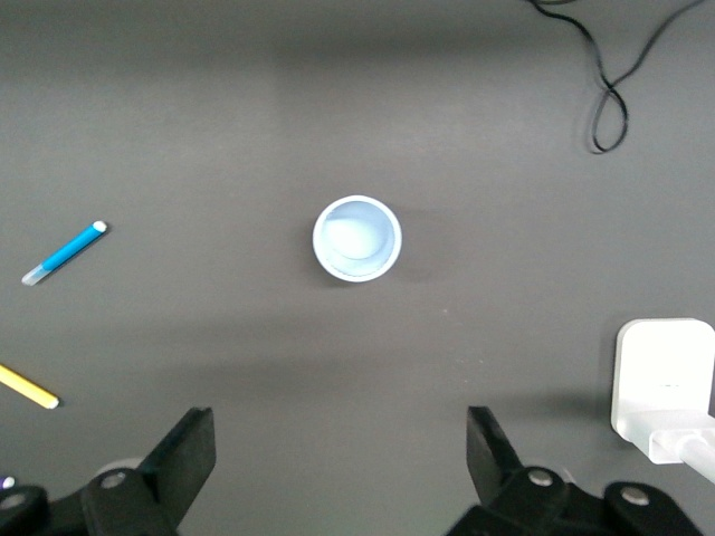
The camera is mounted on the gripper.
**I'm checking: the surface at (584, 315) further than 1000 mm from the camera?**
no

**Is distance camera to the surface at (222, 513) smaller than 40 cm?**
no

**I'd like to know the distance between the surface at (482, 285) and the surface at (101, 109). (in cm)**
Approximately 52.7 cm.

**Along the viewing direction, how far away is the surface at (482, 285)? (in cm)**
Estimated at 56.1 cm.

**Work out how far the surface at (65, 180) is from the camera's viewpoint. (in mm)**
Looks like 547 mm.

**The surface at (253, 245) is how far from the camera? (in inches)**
Looks like 21.9 in.

